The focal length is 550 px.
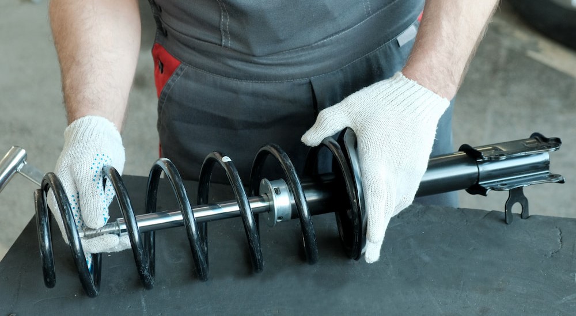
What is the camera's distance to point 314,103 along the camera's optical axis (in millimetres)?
1094

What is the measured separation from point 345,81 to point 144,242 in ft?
1.71

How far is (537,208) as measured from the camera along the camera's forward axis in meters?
2.43

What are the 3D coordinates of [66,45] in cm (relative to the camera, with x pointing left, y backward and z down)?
(43, -108, -22)

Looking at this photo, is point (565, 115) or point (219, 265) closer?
point (219, 265)

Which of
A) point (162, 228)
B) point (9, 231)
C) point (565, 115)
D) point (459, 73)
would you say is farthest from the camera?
point (565, 115)

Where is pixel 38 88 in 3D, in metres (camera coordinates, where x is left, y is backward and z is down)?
(1.49, -3.30, -0.42)

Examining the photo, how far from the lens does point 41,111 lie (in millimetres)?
3109

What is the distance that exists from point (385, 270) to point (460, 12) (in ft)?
1.69

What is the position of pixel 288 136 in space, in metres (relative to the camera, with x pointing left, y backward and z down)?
(0.00, -1.13, -0.04)

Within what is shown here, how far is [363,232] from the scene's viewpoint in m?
0.75

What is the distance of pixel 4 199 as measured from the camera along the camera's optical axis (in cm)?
255

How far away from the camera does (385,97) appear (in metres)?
0.85

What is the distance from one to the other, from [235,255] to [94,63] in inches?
19.0

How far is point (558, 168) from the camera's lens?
262 cm

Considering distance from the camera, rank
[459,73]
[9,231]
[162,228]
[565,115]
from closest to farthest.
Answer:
1. [162,228]
2. [459,73]
3. [9,231]
4. [565,115]

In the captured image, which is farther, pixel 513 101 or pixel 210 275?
pixel 513 101

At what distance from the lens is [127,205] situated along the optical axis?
691 mm

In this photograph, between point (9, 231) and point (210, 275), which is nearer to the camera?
point (210, 275)

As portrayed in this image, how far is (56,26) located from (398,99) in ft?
2.35

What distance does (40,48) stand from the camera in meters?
3.66

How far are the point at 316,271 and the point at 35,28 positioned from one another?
3.74 m

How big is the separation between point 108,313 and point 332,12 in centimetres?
63
